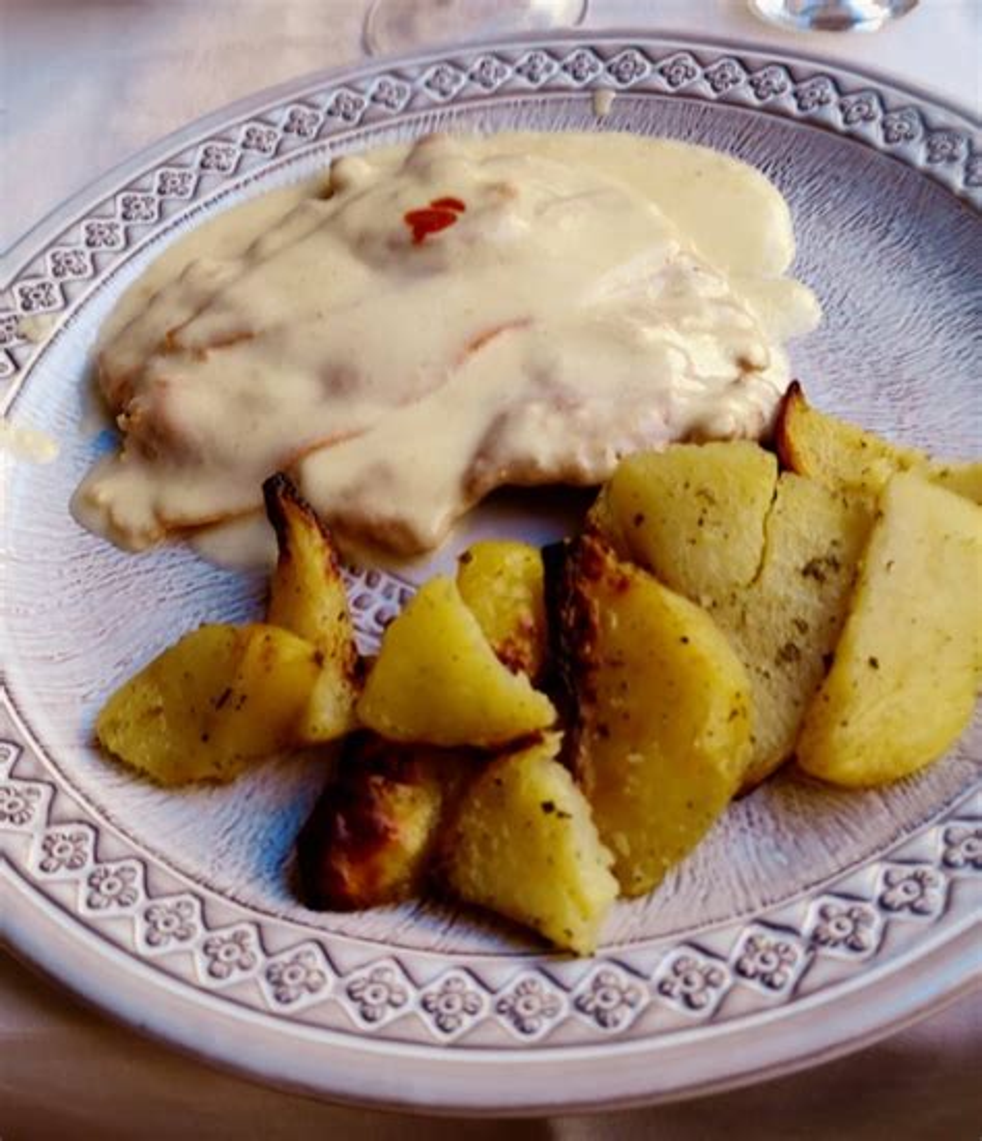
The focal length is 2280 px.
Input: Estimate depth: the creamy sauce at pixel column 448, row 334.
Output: Around 57.3 cm
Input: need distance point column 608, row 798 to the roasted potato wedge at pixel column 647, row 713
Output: Around 1.9 cm
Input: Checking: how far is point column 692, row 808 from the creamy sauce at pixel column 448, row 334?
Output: Around 16.7 cm
